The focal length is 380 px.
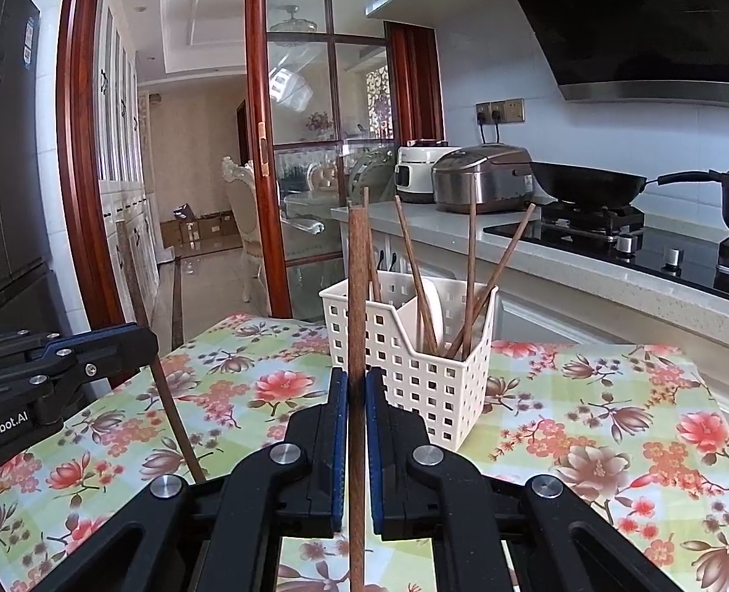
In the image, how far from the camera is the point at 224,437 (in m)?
0.380

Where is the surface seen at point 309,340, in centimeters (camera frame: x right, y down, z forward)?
(-8.7, 7.0, 59.6)

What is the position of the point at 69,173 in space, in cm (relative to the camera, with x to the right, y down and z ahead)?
(-104.2, -42.9, 99.8)

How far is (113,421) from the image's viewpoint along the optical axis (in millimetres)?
395

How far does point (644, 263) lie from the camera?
0.529 m

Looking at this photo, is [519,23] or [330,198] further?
[330,198]

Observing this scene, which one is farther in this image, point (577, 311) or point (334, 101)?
point (334, 101)

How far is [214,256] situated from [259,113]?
11.554 feet

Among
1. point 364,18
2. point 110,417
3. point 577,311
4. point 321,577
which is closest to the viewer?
point 321,577

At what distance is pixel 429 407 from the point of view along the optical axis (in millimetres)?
332

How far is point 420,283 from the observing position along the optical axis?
361 mm

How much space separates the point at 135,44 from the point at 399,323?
398.9cm

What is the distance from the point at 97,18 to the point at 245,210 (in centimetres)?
163.1

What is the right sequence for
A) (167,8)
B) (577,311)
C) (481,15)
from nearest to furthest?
1. (577,311)
2. (481,15)
3. (167,8)

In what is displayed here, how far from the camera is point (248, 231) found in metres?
2.588

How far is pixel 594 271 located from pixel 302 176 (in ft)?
4.212

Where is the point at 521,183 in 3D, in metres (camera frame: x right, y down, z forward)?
(0.496, -0.351, 1.096)

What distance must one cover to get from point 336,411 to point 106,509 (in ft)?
1.115

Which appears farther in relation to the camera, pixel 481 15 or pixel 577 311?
pixel 481 15

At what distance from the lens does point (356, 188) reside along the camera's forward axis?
1.693 metres

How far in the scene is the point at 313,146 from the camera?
5.029 feet

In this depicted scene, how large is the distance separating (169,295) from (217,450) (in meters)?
3.305

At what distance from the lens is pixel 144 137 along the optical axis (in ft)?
13.848
